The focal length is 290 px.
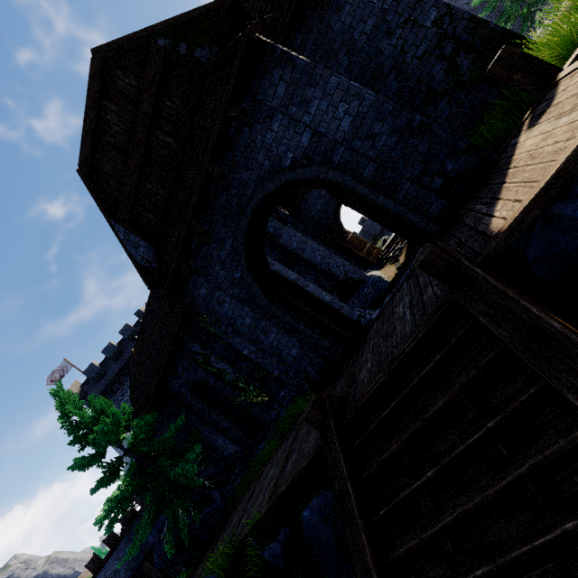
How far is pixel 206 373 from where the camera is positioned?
13.2 m

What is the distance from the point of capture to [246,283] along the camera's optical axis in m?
7.48

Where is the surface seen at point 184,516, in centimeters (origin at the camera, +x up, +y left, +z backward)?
(-838, 385, -1066)

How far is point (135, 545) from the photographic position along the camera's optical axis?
33.7ft

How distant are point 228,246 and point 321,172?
2.93m

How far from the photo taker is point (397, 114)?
5.26m

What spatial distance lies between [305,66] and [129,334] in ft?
108

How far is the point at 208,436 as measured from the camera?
14.2m

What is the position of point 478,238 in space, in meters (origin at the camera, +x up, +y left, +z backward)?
(0.65, -2.44, -3.73)

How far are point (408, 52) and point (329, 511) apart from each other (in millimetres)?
10015

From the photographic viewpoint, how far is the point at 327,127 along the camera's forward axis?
18.7 feet

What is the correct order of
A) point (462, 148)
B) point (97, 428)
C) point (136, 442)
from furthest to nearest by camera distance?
point (136, 442), point (97, 428), point (462, 148)

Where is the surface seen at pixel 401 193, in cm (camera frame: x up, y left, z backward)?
(187, -221, -568)

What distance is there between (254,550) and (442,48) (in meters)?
11.7

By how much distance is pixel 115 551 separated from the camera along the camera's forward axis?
27.0m

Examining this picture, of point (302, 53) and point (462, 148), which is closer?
point (462, 148)

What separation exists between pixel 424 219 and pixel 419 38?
5.25 metres

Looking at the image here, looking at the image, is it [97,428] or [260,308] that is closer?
[260,308]

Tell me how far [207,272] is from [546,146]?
6.94 m

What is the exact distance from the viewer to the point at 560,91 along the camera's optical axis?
4.12 m

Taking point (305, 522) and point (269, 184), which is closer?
point (305, 522)

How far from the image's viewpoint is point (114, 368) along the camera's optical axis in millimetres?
30750

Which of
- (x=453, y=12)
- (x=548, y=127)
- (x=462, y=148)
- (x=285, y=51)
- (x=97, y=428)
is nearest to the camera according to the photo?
(x=548, y=127)
